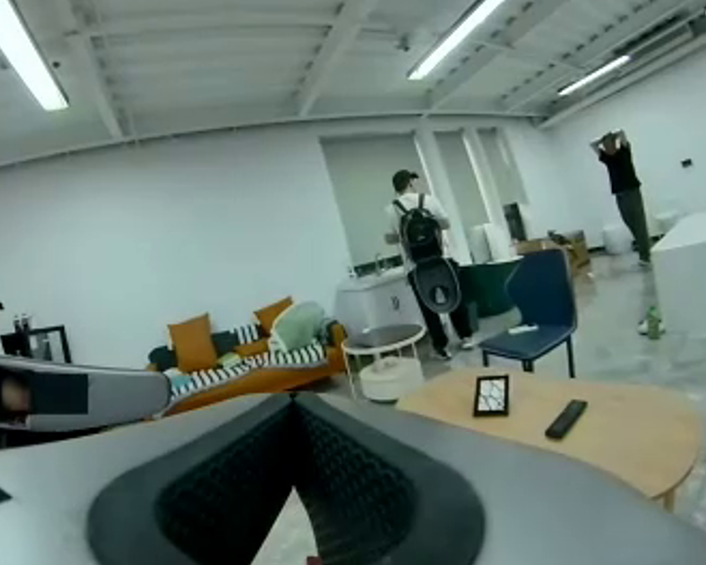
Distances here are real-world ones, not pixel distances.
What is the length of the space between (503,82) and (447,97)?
118.7cm

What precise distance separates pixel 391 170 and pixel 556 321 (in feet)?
9.697

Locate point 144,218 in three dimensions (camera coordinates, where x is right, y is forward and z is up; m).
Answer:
(-1.945, 2.591, 0.568)

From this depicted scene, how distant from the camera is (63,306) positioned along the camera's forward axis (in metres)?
2.230

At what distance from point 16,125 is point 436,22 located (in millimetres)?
4091

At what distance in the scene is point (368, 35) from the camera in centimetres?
240.5

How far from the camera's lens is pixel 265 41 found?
83.88 inches

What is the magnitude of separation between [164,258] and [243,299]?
853mm

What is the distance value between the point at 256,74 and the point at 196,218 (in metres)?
1.513

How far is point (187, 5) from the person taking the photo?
1474 millimetres

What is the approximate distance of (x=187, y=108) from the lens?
8.763 feet

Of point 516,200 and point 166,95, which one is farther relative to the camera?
point 516,200

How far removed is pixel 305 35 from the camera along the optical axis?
7.168 feet

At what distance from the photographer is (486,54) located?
9.933 ft

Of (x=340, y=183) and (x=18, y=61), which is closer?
(x=18, y=61)

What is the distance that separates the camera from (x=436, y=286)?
2.856 meters

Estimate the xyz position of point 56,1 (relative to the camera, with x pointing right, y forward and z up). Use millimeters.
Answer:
(-1492, 837, 1430)

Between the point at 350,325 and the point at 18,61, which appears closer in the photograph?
the point at 18,61

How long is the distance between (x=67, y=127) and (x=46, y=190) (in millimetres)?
654

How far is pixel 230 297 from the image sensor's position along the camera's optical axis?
293.4 cm

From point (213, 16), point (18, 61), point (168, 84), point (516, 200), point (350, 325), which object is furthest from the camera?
point (516, 200)

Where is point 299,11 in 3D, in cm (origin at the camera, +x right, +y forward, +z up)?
(-33.7, 191.1, 203.7)

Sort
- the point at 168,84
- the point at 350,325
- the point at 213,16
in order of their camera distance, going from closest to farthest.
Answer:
the point at 213,16
the point at 168,84
the point at 350,325
